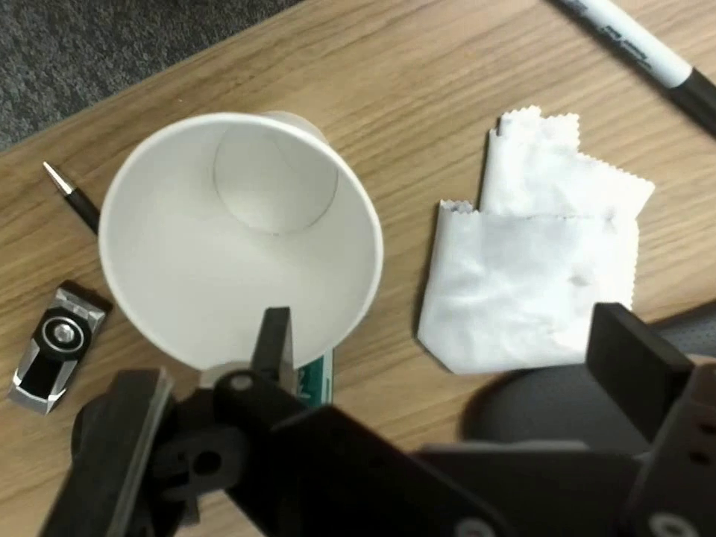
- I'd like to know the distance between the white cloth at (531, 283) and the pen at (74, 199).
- 23.1 centimeters
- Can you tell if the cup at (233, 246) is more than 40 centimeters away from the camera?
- Nope
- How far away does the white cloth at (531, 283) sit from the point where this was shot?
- 27.8 centimeters
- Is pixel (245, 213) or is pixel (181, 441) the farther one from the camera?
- Pixel (245, 213)
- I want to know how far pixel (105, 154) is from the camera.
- 26.3 centimeters
